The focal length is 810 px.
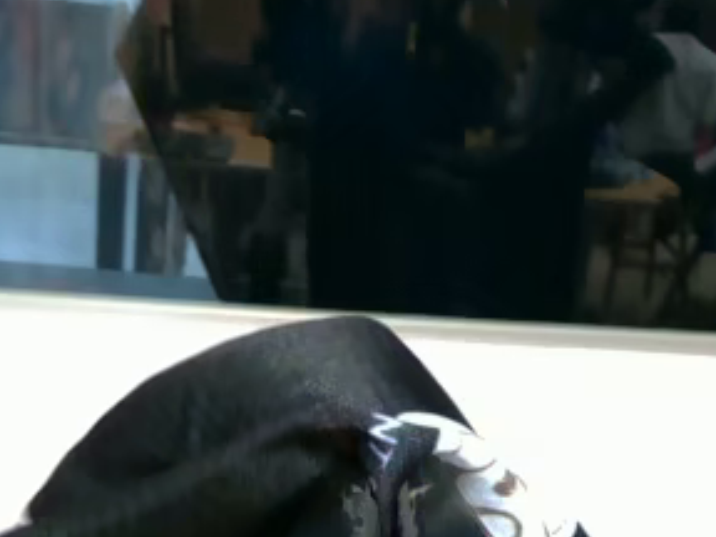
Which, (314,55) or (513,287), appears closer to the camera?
(314,55)

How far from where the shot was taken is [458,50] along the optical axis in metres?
0.674

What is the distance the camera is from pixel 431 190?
2.354 feet

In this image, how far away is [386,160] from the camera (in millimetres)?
704

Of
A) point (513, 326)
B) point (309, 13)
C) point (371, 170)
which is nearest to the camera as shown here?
point (309, 13)

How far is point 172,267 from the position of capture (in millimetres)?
726

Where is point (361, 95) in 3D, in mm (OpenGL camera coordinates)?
(4, 148, -681)

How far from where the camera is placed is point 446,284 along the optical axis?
753 mm

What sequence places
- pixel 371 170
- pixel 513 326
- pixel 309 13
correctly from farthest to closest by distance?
pixel 513 326, pixel 371 170, pixel 309 13

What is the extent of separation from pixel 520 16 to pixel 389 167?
0.172 meters

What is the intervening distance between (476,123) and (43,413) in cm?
45.7

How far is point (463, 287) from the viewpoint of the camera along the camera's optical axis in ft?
2.477

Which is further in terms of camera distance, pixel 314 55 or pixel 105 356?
pixel 105 356

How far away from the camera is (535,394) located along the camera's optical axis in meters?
0.755

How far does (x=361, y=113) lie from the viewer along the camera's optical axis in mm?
687

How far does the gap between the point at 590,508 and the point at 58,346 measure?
0.524 metres

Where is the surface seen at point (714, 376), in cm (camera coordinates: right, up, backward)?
(34.0, -10.3, -76.3)

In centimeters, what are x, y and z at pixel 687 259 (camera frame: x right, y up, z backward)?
(31.7, 0.9, -76.4)

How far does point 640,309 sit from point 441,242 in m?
0.213

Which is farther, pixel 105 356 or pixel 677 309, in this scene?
pixel 677 309

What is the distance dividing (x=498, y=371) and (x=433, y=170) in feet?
0.636

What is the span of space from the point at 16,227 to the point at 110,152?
10.7 cm

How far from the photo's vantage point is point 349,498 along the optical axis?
8.1 centimetres
